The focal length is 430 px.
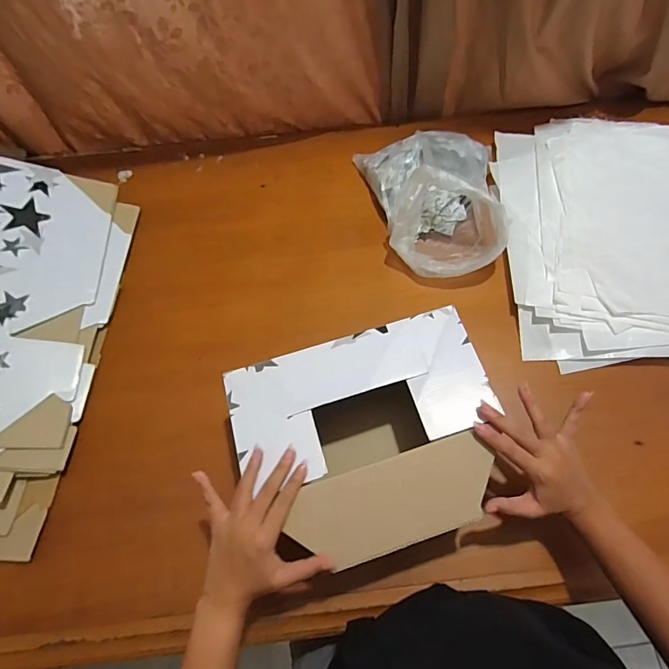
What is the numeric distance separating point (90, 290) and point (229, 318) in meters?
0.199

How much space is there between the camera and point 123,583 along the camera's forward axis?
50.0 centimetres

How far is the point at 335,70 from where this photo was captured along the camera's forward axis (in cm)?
68.1

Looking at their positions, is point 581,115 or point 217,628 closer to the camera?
point 217,628

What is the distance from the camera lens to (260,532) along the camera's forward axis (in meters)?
0.397

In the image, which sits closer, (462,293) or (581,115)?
(462,293)

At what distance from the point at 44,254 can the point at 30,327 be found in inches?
4.38

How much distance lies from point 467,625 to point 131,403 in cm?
49.6

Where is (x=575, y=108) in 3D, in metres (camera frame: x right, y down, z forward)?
(0.436, -0.405, 0.762)

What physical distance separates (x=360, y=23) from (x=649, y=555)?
0.764 metres

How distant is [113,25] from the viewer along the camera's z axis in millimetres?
594

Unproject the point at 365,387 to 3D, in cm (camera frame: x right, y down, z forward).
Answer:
(3.6, 5.9, 46.9)

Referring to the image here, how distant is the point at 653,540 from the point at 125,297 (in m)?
0.749

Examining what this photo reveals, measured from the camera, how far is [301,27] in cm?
61.3

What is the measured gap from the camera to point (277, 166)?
768 millimetres

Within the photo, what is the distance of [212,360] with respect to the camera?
0.627 m

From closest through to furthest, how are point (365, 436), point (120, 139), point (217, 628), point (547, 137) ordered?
1. point (217, 628)
2. point (365, 436)
3. point (547, 137)
4. point (120, 139)

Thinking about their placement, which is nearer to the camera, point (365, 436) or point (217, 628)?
point (217, 628)

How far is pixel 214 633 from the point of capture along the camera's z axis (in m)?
0.370

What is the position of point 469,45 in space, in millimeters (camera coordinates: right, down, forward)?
(213, -446, 675)

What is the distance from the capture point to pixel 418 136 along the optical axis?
687mm

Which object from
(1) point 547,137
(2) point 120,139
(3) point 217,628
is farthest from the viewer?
(2) point 120,139

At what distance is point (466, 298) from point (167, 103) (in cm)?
56.2
